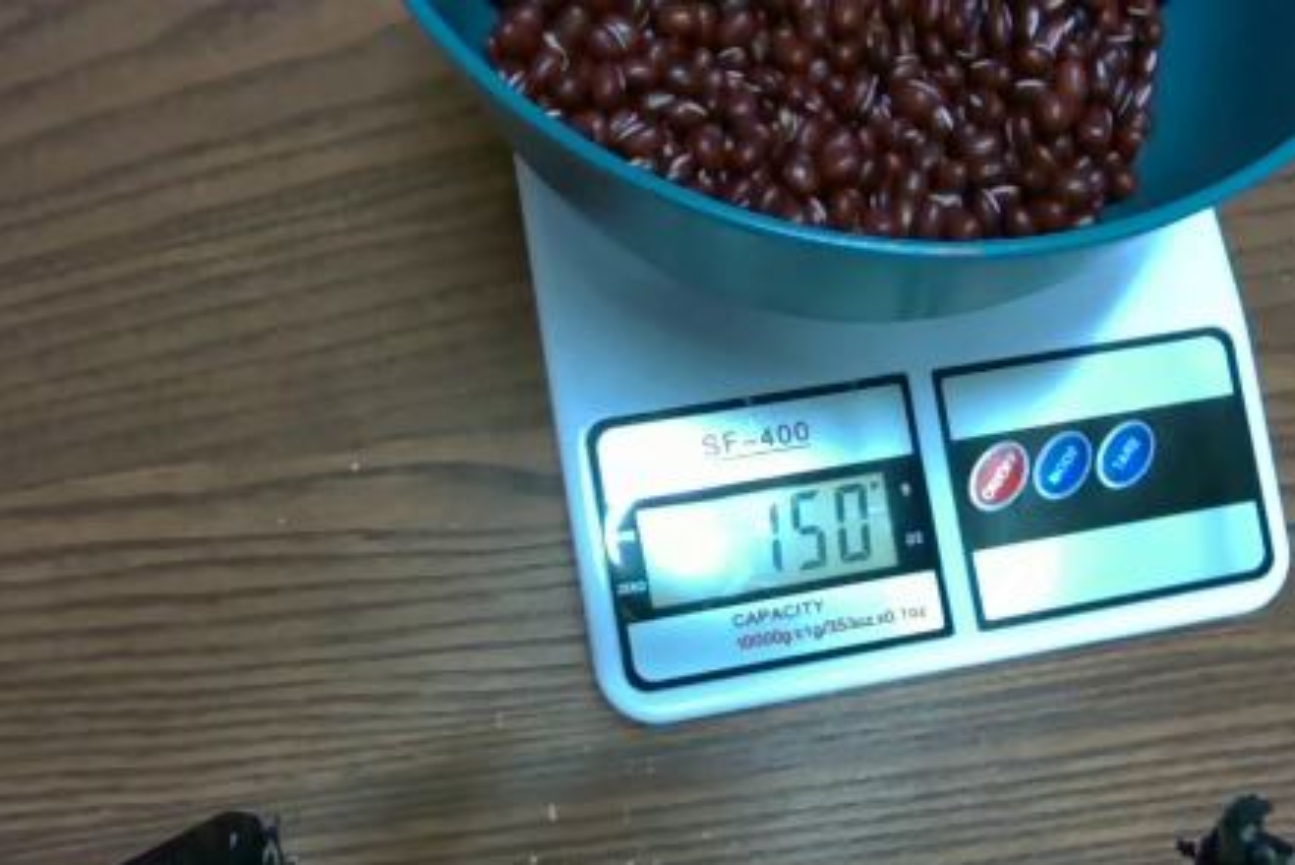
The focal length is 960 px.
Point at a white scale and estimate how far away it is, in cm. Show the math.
Position in the image: (904, 500)
Endpoints: (561, 450), (1247, 333)
Size in pixels = sqrt((1247 - 561)^2 + (450 - 333)^2) = 696 px
Actual size ≈ 15.1 cm
Depth = focal length * actual size / size in pixels = 960 * 15.1 / 696 = 20.8 cm
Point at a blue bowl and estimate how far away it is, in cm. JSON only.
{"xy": [1269, 60], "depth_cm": 16.0}
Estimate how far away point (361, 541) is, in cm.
20.9
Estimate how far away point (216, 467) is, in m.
0.210
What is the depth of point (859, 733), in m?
0.210
